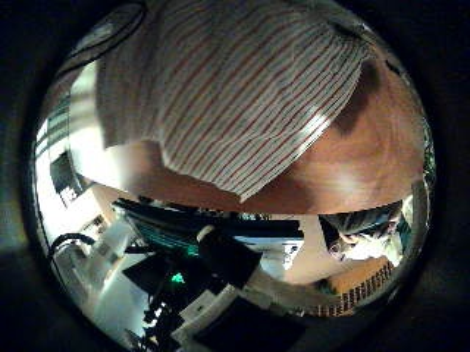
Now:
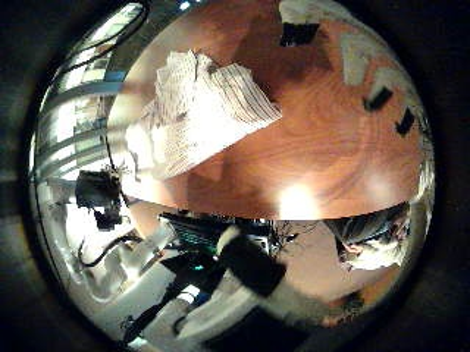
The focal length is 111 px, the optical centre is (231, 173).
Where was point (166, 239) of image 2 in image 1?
[126, 239]
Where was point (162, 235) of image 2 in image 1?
[120, 233]
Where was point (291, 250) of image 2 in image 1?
hidden
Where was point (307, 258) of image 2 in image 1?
hidden
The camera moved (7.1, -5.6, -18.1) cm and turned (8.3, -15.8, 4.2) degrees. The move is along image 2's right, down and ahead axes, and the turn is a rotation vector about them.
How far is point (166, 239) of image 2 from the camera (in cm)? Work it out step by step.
In image 1: (126, 239)
Lens distortion: too large to triangulate
Depth by eye: about 46.0 cm
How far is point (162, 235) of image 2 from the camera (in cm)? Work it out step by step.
In image 1: (120, 233)
Lens distortion: too large to triangulate
Depth by eye: about 45.7 cm
